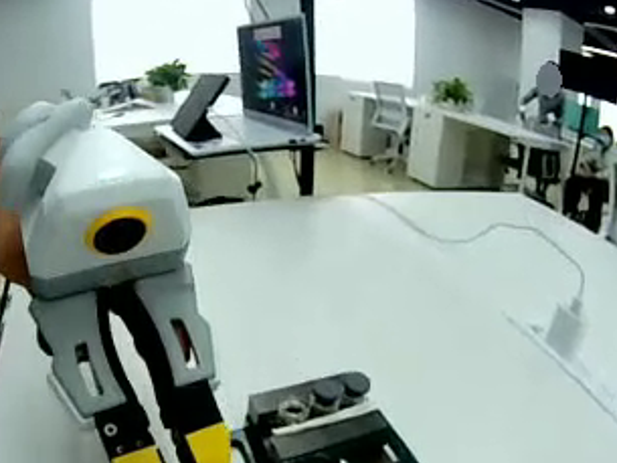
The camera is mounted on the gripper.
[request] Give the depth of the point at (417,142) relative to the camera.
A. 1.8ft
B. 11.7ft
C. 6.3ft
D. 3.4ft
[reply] B.
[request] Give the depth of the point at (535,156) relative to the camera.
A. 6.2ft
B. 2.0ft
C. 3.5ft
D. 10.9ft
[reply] D.
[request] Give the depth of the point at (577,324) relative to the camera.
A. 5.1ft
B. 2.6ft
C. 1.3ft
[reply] C.
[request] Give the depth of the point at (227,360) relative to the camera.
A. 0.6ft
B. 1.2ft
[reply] B.
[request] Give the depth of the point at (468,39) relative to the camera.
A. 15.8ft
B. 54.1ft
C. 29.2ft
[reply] A.
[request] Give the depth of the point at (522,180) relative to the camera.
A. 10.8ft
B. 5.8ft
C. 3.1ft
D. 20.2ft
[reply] A.
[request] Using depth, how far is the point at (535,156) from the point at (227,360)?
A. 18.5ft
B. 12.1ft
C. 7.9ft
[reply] B.
